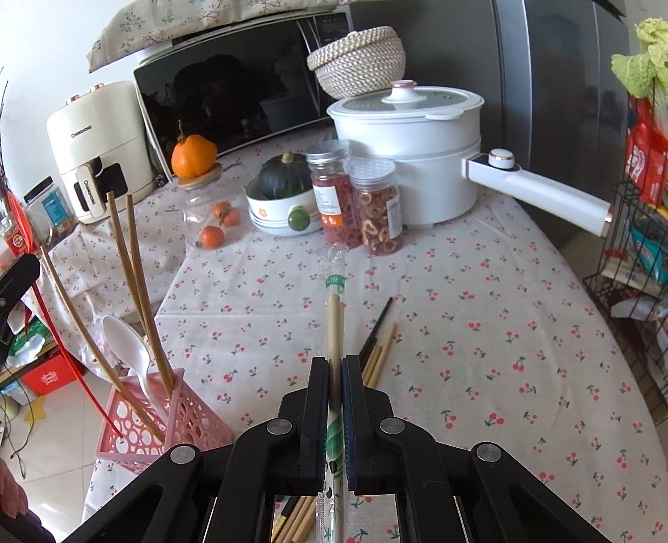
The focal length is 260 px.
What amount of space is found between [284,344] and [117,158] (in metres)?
0.558

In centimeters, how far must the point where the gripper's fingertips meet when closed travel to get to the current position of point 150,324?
12.2

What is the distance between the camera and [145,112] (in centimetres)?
44.0

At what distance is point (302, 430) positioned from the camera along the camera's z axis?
7.6cm

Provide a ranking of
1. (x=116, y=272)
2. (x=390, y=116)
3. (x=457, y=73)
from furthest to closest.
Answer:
1. (x=116, y=272)
2. (x=457, y=73)
3. (x=390, y=116)

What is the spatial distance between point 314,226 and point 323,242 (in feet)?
0.098

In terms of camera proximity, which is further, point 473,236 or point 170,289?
point 170,289

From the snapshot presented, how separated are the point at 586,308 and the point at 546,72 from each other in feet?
1.563

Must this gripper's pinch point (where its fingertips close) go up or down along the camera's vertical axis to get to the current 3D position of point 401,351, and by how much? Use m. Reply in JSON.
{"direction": "down", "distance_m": 0.035}

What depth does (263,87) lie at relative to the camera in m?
0.526

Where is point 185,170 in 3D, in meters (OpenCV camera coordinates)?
(-0.244, -0.180, 0.438)

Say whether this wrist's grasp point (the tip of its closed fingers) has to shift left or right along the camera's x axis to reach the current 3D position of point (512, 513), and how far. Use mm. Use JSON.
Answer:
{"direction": "right", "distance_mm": 36}

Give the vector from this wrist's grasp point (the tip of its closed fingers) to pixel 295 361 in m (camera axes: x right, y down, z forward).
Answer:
(-0.043, 0.049, 0.187)

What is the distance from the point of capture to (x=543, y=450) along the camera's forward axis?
184 mm

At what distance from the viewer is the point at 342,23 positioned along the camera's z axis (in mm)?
487

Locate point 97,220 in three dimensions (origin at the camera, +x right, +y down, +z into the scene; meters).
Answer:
(-0.544, -0.139, 0.539)

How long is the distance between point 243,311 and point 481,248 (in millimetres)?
332

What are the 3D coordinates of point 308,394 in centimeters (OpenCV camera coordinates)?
(-0.8, 3.6, 9.3)

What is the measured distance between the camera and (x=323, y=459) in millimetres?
70

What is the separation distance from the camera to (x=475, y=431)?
21.9 cm

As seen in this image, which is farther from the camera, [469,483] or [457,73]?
[457,73]

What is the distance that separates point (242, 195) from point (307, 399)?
0.500m

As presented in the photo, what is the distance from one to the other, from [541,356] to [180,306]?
46.8cm

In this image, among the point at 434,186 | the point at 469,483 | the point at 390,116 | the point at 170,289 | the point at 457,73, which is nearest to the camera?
the point at 469,483

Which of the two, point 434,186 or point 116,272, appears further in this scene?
point 116,272

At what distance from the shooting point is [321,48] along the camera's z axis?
0.399m

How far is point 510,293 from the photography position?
32.4cm
